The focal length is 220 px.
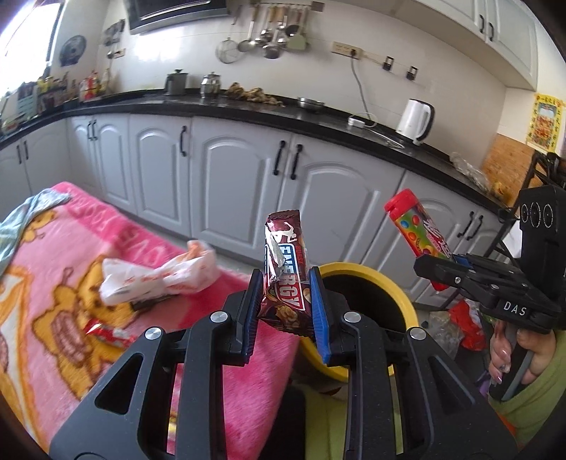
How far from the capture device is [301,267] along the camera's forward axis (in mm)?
117

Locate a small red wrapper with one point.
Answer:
(106, 333)

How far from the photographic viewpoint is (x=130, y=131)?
0.785 metres

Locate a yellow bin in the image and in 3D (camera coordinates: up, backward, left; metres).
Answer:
[357,271], at (-0.105, -0.470, -0.169)

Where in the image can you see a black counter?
[247, 106]

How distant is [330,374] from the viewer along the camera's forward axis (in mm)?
271

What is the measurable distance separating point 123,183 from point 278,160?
91.4cm

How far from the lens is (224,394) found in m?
0.181

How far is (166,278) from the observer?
244mm

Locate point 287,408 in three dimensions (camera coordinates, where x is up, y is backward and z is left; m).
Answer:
(-0.261, -0.229, -0.007)

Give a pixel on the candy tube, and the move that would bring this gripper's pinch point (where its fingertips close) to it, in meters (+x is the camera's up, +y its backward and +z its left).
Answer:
(419,226), offset (0.033, -0.020, -0.110)

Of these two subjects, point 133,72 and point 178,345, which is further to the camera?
point 133,72

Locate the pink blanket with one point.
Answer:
(53,283)

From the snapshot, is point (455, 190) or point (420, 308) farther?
point (420, 308)

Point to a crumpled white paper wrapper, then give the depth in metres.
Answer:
(155, 280), 0.235 metres

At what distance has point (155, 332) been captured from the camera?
0.066 meters

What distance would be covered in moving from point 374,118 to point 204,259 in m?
1.154

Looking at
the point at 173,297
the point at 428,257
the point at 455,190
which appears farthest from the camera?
the point at 455,190

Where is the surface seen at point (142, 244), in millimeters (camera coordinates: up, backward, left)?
(-34, -331, 252)

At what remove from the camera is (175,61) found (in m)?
1.043

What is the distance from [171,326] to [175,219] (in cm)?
87.9

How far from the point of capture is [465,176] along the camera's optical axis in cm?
75.0

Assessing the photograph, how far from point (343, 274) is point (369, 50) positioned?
1.165 m
